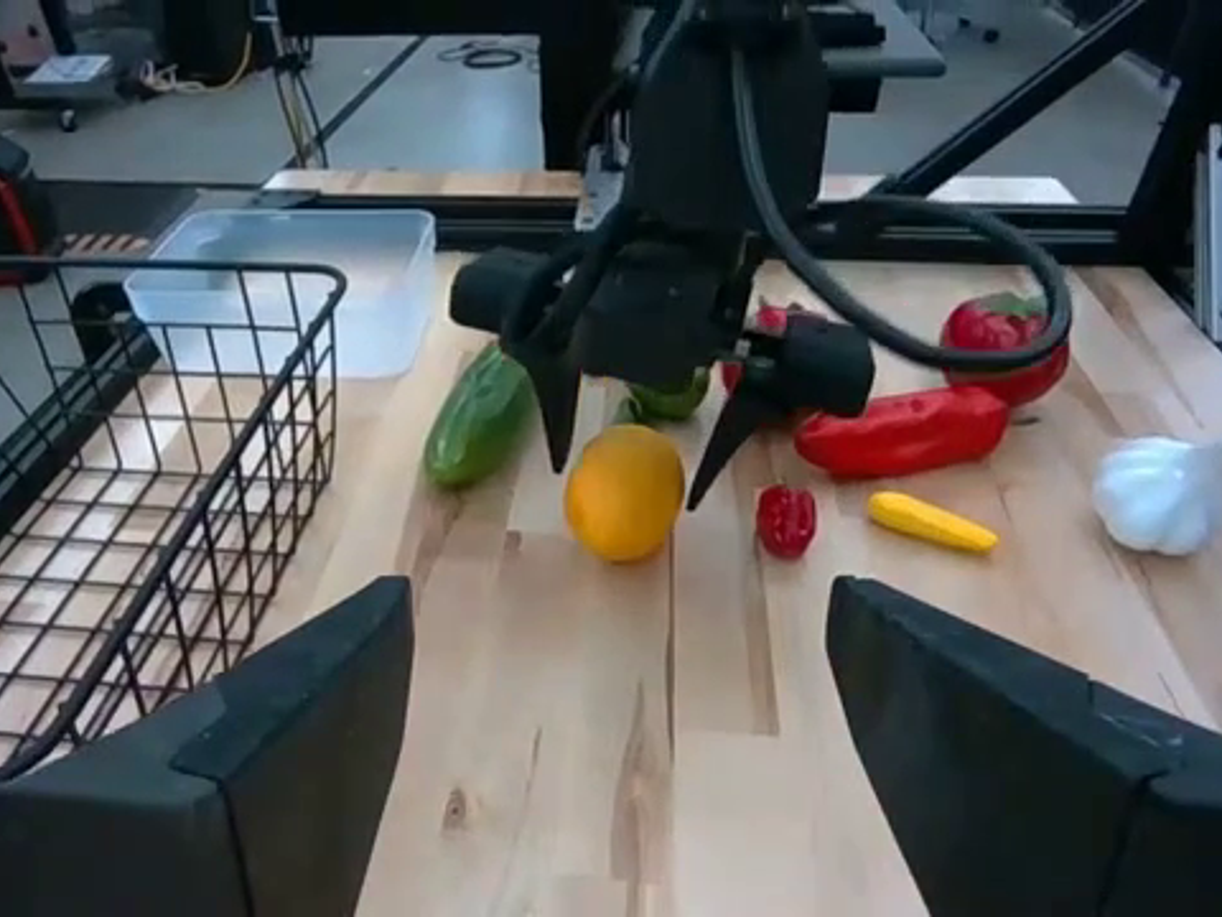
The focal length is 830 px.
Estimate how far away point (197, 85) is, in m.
4.126
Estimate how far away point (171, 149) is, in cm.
342.3
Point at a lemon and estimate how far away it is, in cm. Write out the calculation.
Position in the image: (625, 492)
Edge pixels: (623, 424), (623, 561)
Span in the image = 561 − 424 = 137 px
True span ≈ 6.8 cm
Depth = focal length × true span / span in the image = 830 × 6.8 / 137 = 41.2 cm
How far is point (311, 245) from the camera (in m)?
0.632
